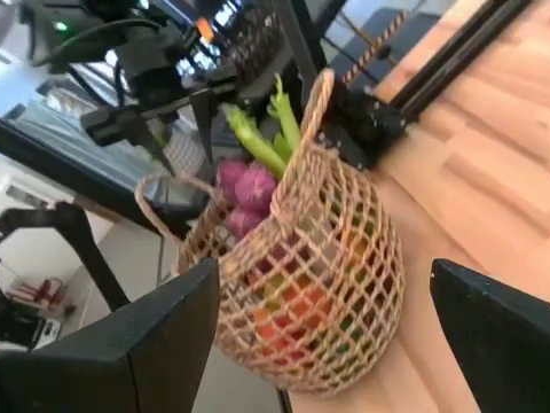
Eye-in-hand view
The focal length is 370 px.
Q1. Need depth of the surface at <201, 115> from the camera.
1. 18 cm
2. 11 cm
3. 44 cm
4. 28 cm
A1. 3

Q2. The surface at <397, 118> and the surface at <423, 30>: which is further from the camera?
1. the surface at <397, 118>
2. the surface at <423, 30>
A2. 2

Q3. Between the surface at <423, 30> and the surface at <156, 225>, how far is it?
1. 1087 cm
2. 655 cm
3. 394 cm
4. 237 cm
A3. 4

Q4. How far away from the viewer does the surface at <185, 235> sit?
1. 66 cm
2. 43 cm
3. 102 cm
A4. 1

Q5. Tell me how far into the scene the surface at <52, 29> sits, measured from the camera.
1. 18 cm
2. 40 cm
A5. 2

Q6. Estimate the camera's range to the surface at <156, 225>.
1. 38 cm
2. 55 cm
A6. 2

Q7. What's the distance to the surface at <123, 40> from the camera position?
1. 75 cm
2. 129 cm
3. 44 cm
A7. 3

